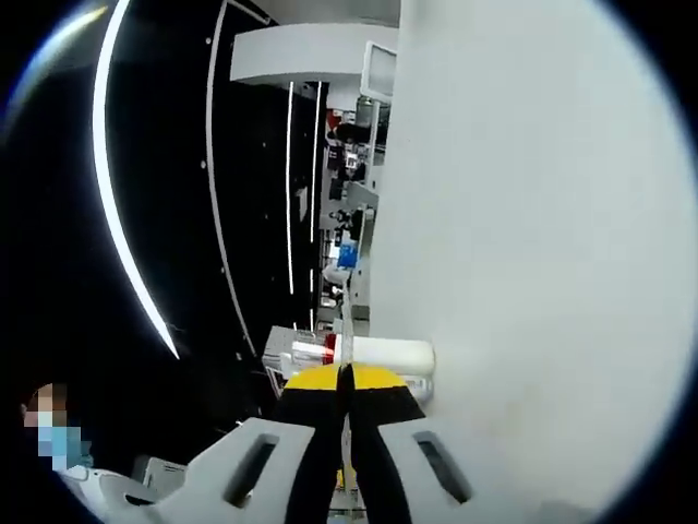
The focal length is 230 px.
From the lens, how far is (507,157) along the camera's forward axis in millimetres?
134

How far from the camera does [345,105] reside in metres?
4.36

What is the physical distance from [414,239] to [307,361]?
28.1 cm

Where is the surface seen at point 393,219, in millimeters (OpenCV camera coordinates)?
(144, -130, 688)

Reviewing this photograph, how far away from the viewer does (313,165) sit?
213.69 inches

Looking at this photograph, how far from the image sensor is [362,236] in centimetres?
280.3

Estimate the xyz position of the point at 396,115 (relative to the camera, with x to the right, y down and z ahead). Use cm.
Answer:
(18.4, -53.9, 70.7)

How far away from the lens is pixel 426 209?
350mm

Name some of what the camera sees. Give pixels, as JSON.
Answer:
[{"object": "red band", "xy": [329, 348]}]

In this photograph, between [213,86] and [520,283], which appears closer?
[520,283]

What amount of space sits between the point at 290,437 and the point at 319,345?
0.20m

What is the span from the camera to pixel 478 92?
0.528ft

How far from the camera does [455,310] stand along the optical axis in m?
0.22

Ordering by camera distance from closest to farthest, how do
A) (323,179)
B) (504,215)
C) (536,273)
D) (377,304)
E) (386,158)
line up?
(536,273)
(504,215)
(377,304)
(386,158)
(323,179)

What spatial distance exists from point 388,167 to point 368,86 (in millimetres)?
452

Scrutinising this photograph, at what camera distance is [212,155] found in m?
2.36

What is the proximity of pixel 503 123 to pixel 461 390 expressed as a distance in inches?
9.29

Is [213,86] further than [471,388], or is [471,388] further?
[213,86]
